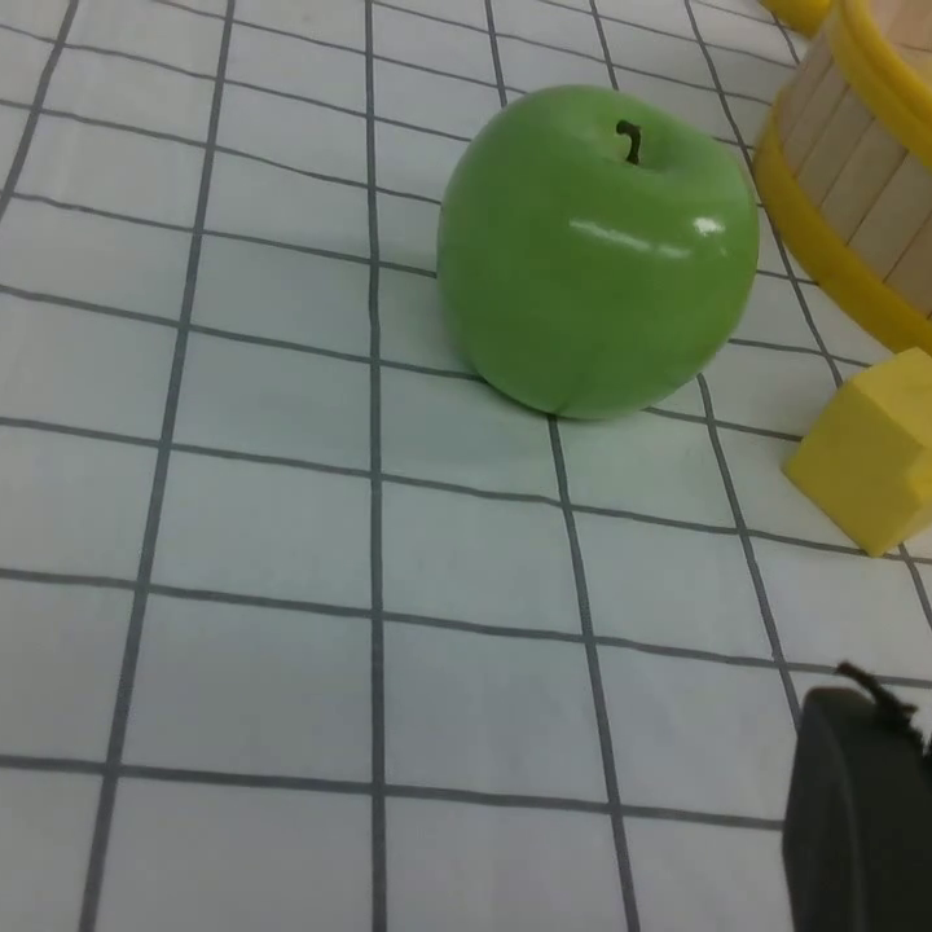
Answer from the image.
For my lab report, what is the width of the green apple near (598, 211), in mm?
78 mm
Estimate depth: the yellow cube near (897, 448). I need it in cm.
28.8 cm
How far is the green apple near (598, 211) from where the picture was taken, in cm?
26.3 cm
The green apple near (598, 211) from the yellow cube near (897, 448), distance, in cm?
9.6 cm
